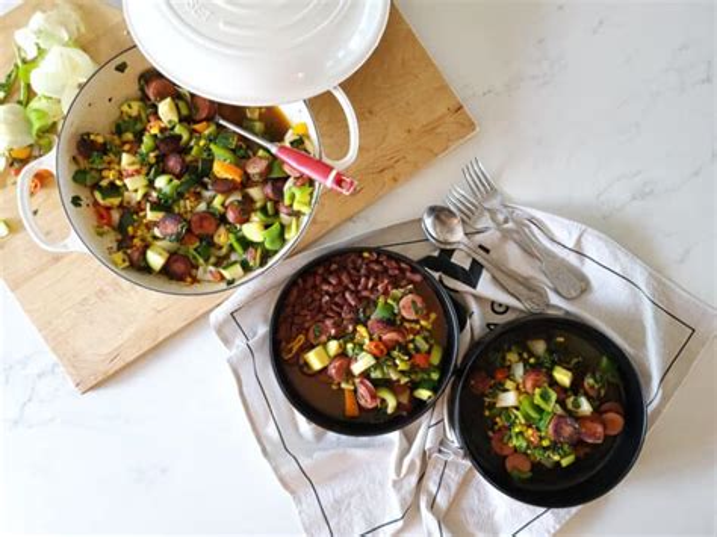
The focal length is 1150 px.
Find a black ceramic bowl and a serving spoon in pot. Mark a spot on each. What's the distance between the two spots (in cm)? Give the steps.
Black ceramic bowl: at (555, 478), depth ≈ 125.4 cm
Serving spoon in pot: at (298, 161), depth ≈ 117.1 cm
Offset in the image plane ≈ 43.7 cm
Depth offset = 125.4 - 117.1 = 8.3 cm
Straight-line distance = sqrt(offset in the image plane^2 + depth offset^2) = sqrt(43.7^2 + 8.3^2) = 44.5 cm
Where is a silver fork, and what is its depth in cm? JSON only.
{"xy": [528, 241], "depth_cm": 126.0}
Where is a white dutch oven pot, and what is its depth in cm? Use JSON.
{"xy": [102, 120], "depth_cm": 123.2}
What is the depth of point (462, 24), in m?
1.30
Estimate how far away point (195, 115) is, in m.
1.24
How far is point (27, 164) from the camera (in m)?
1.25
